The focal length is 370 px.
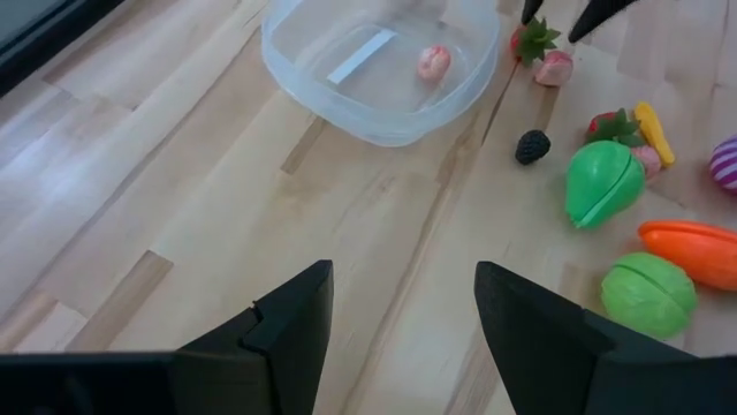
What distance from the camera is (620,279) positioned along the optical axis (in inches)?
9.18

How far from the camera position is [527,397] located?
0.08 meters

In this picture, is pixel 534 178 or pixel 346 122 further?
pixel 534 178

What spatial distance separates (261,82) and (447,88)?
0.522ft

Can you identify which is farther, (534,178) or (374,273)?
(534,178)

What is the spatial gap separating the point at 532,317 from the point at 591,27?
0.33 m

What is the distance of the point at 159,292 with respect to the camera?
239 millimetres

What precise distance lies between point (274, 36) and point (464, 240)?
0.709ft

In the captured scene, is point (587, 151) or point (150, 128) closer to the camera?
point (587, 151)

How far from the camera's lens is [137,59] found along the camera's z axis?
12.55 inches

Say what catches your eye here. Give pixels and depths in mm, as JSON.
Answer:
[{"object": "blackberry", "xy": [530, 146], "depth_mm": 285}]

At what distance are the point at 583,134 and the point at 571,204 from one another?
8.4 cm

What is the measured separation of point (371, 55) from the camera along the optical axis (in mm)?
333

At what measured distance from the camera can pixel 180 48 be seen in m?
0.33

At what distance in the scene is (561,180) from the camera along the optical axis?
0.29 metres

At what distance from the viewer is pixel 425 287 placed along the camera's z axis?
0.25m

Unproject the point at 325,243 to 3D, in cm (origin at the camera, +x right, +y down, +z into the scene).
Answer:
(-3.2, 2.2, 25.9)

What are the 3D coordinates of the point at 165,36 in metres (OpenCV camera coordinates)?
(-0.186, -0.158, 0.332)
